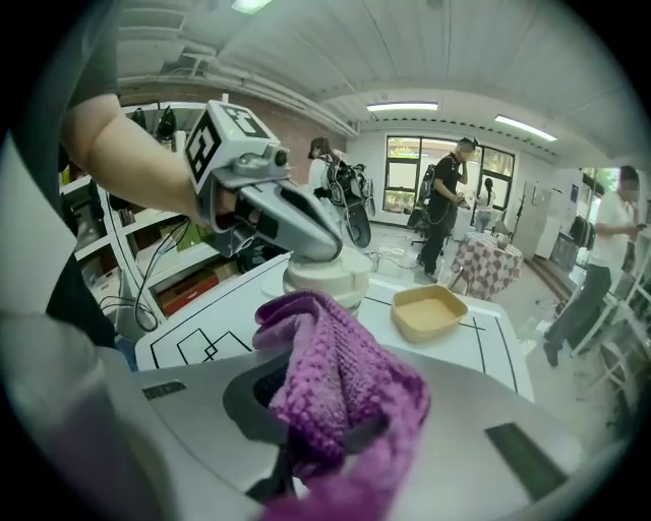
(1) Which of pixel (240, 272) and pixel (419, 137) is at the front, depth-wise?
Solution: Pixel (240, 272).
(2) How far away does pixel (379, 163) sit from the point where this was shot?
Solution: 3.97 m.
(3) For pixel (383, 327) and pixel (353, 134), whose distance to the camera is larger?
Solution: Pixel (353, 134).
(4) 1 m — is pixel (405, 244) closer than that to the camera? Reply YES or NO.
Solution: NO.
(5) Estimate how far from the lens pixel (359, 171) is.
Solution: 3.27 m.
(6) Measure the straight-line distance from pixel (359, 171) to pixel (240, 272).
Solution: 3.28 m.
